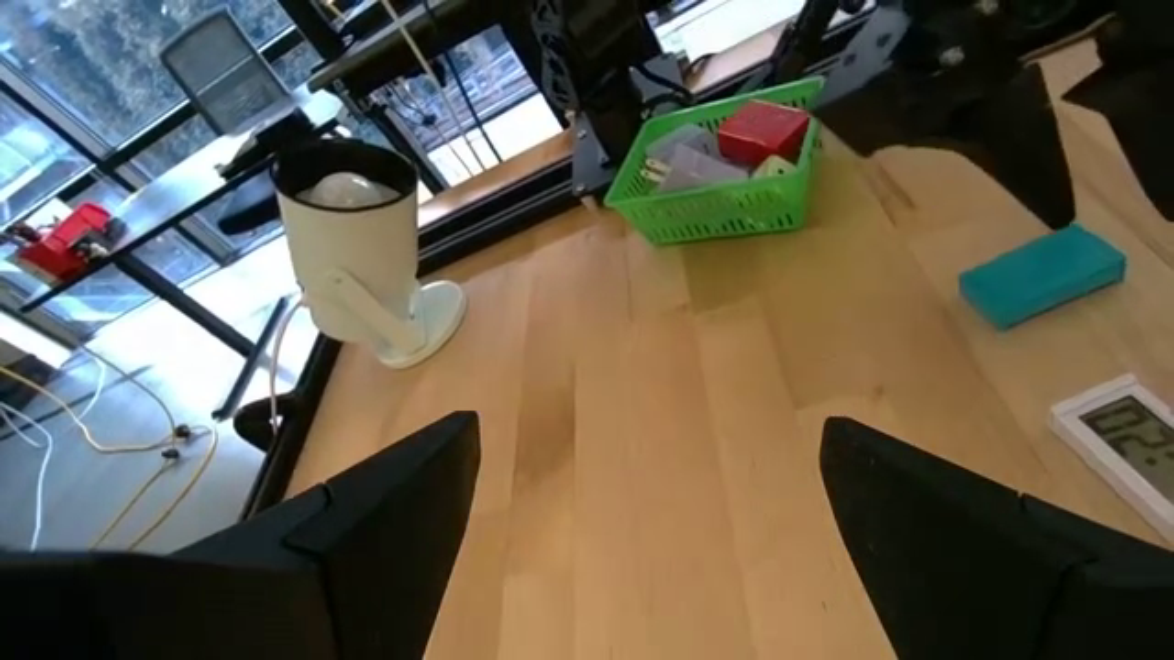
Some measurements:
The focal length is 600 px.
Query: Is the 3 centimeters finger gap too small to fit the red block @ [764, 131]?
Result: yes
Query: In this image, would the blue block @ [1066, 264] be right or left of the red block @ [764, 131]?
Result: right
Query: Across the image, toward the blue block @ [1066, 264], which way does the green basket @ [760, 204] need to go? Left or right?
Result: right
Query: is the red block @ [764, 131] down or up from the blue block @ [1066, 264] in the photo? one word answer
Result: up
